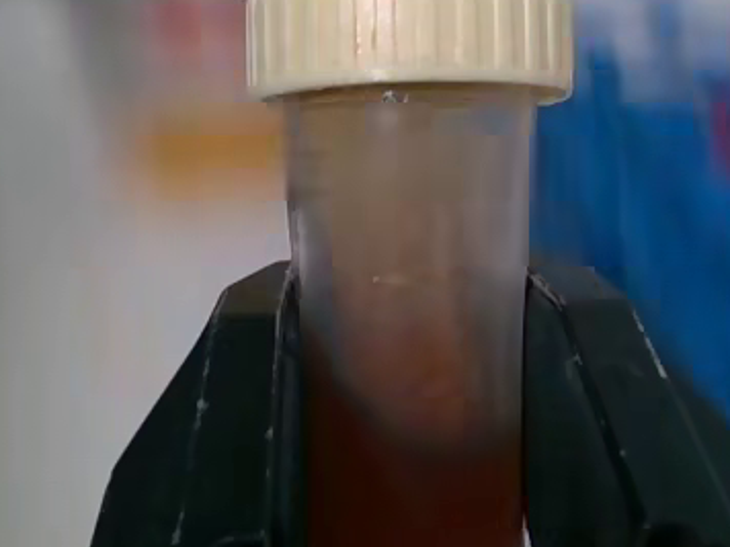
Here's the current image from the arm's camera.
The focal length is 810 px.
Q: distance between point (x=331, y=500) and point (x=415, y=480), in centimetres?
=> 0.9 centimetres
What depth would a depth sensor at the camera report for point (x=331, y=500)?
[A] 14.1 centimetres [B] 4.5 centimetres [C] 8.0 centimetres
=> C
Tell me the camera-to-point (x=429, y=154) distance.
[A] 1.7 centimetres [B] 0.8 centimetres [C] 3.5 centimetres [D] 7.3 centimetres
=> D
